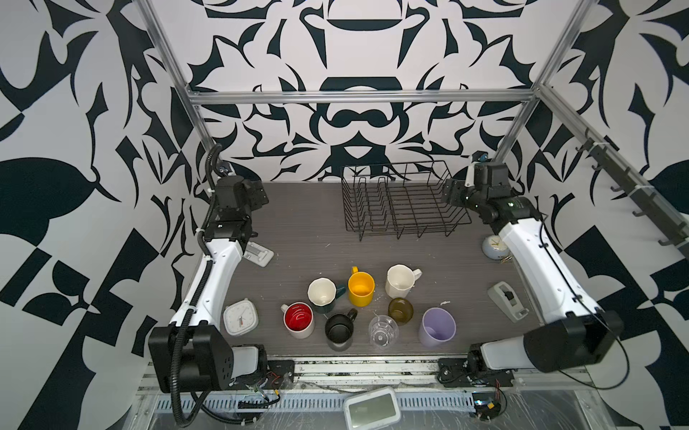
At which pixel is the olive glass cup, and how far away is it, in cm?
(401, 310), 85.9 cm
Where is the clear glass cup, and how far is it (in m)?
(384, 330), 0.830 m
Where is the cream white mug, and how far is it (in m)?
(400, 278), 0.888 m
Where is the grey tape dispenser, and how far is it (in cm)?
(501, 292), 86.4 cm
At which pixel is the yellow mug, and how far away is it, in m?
(361, 286), 0.902 m
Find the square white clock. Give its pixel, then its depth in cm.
(246, 319), 82.5 cm
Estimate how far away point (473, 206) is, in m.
0.635
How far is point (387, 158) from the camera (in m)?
1.188
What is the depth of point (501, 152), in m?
1.124
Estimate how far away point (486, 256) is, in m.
0.990
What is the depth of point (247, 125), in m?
1.057
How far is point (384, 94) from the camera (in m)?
1.000
